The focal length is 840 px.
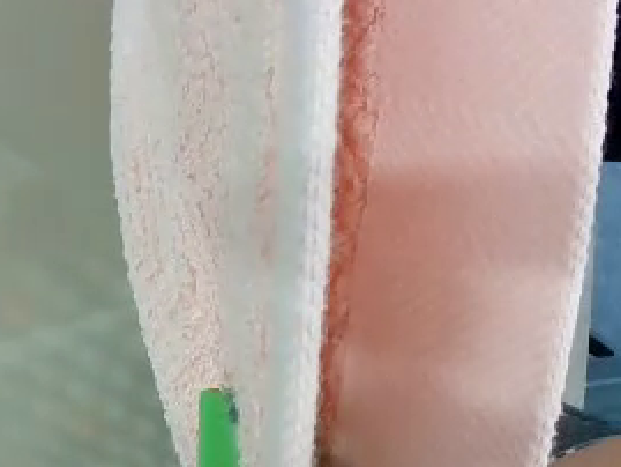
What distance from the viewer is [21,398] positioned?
47.0 cm

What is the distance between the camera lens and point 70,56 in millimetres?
445

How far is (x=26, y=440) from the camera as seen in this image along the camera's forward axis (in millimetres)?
475

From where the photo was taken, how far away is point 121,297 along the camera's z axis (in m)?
0.480

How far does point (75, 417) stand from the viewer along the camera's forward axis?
1.588ft
